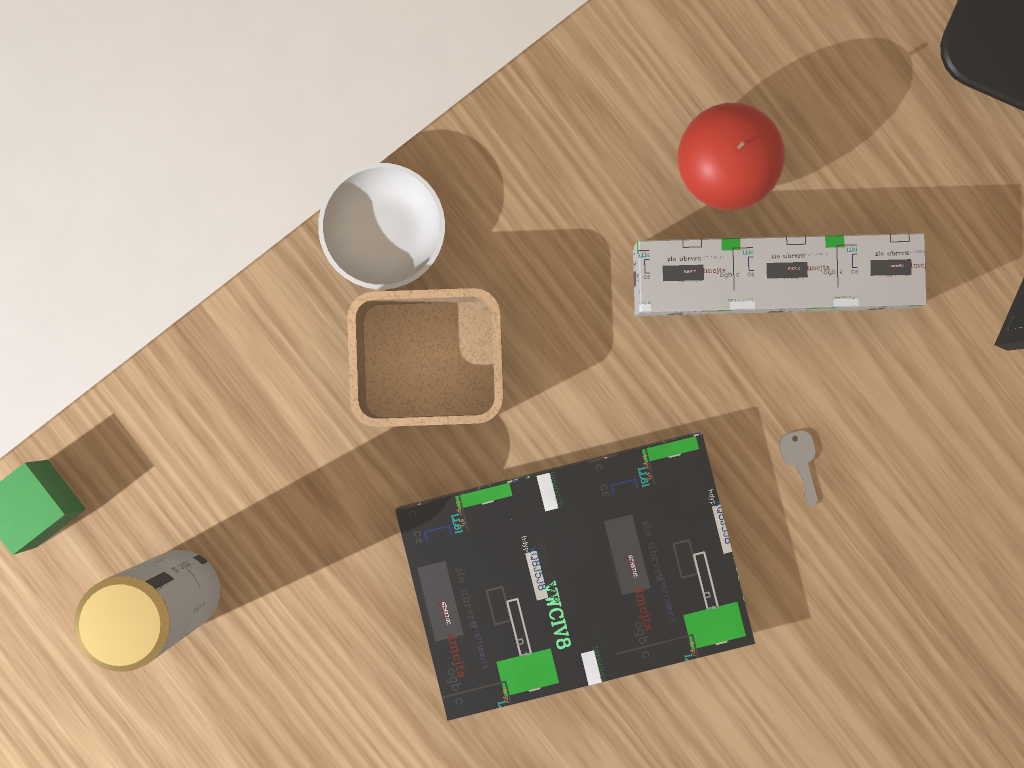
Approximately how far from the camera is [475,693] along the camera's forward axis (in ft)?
2.708

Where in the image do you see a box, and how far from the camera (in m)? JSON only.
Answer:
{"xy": [779, 274], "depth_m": 0.813}

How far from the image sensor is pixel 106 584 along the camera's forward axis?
2.353 ft

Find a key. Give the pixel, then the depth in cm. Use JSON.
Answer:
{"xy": [800, 459], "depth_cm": 84.8}

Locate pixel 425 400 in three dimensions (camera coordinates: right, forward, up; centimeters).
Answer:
(-5.7, 84.8, -1.1)

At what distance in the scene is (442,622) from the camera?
2.710ft

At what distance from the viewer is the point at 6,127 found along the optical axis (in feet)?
5.498

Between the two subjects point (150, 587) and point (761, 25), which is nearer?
point (150, 587)

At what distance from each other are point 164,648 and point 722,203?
427 millimetres

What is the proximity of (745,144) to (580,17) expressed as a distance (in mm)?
150

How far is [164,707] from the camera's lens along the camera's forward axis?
2.785ft

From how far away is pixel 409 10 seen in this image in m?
1.677

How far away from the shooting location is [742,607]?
0.826 m

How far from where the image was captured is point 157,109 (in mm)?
1676

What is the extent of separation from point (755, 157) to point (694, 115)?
78 millimetres

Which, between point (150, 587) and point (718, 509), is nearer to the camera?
point (150, 587)

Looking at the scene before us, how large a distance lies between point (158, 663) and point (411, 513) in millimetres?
197

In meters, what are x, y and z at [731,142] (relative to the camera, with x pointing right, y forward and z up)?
(0.134, 0.791, 0.147)
